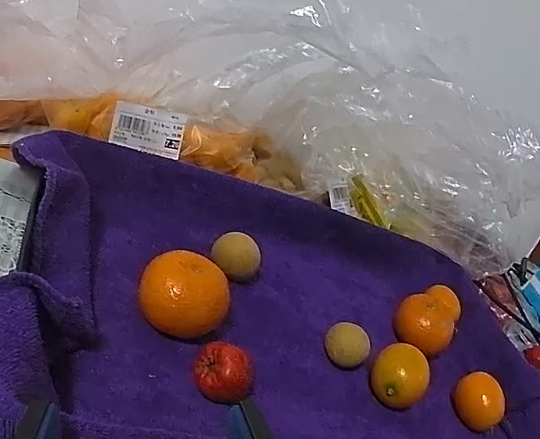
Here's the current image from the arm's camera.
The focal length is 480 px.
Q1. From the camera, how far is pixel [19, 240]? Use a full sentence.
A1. Relative to the camera, pixel [19, 240] sits at a depth of 221 mm.

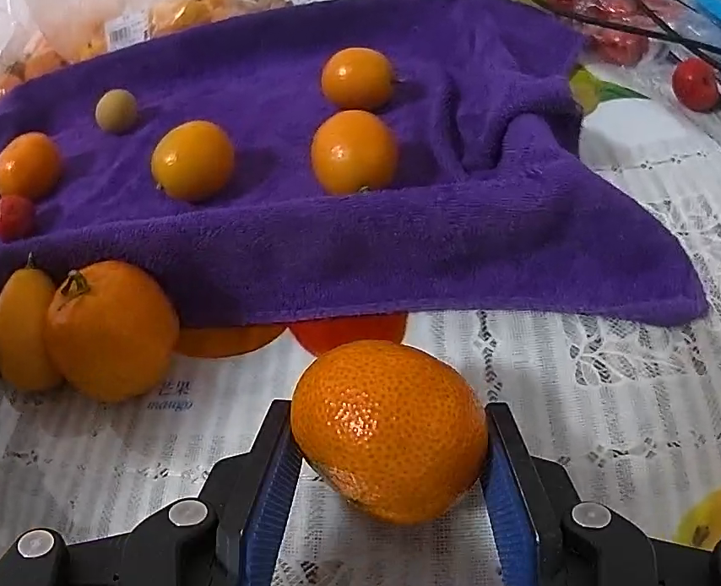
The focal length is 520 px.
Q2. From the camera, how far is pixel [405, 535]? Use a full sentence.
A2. Relative to the camera, pixel [405, 535] sits at a depth of 116 mm.

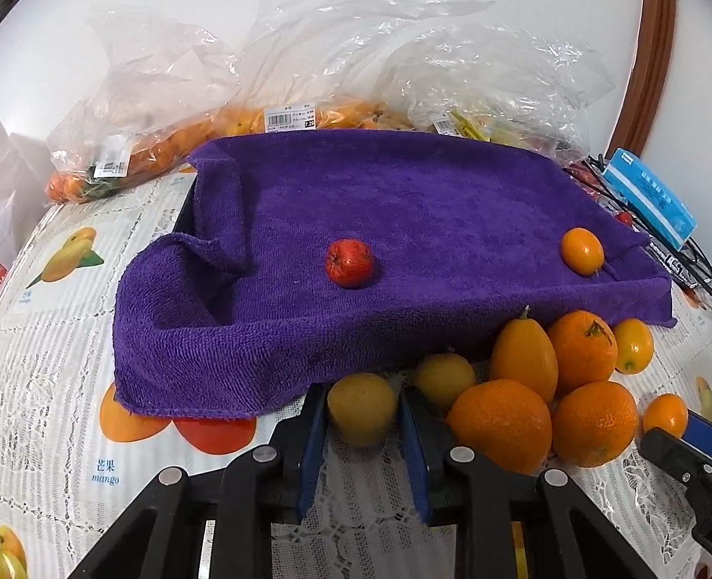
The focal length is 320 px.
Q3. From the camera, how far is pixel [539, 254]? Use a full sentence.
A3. Relative to the camera, pixel [539, 254] sits at a depth of 203 mm.

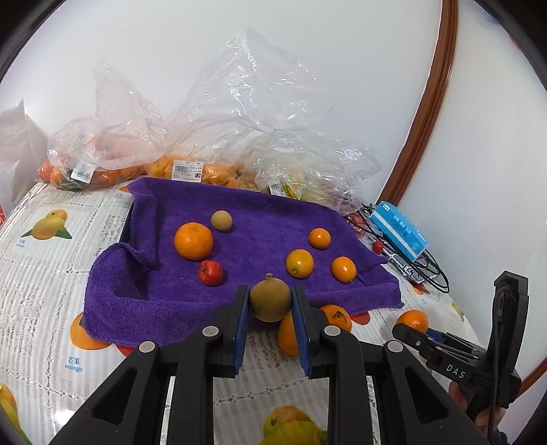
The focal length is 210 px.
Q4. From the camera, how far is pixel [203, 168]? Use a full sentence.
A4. Relative to the camera, pixel [203, 168] sits at a depth of 336 mm.

